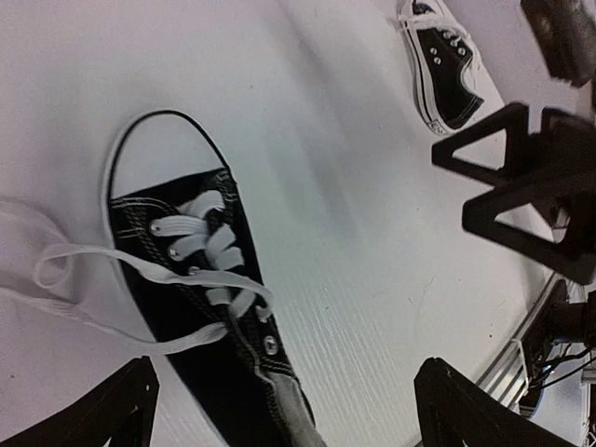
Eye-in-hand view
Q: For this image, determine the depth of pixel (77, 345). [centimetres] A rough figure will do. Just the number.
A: 16
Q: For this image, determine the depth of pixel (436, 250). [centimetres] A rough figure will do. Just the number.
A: 30
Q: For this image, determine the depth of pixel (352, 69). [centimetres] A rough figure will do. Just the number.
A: 31
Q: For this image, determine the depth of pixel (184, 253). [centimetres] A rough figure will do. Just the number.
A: 16
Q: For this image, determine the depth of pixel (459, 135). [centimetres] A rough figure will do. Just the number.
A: 18
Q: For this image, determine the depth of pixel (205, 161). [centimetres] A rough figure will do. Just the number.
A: 18
